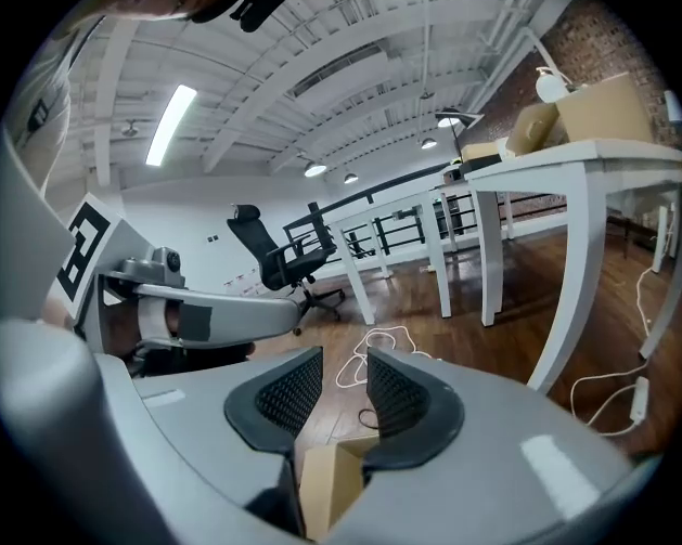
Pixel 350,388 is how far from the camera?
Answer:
It's 69.8 cm away.
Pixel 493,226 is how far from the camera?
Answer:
It's 48.3 cm away.
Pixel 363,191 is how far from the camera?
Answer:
It's 176.5 cm away.
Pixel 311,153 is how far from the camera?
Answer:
It's 392.0 cm away.
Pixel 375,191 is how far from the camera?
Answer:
It's 171.1 cm away.
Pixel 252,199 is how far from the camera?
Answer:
It's 313.1 cm away.
